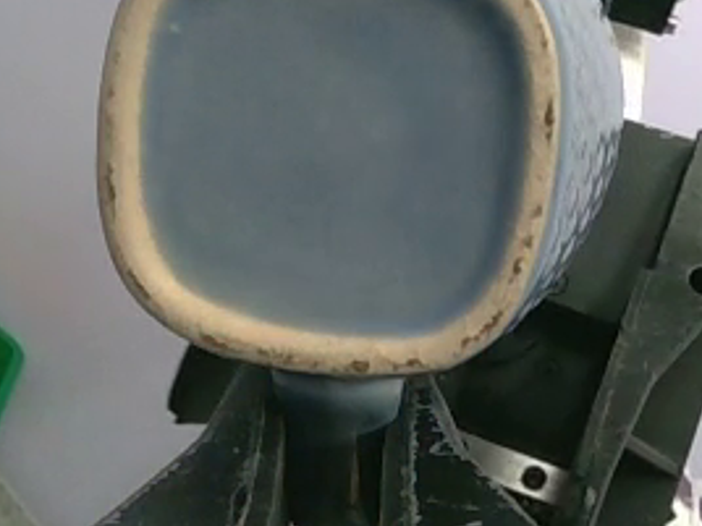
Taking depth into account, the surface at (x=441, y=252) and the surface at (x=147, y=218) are 0.028m apart.
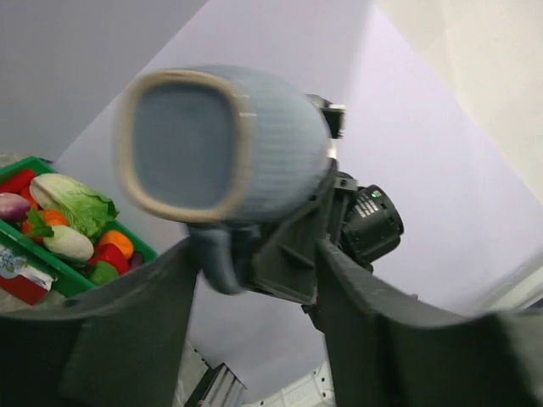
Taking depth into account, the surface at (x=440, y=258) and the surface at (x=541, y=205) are 0.258m apart.
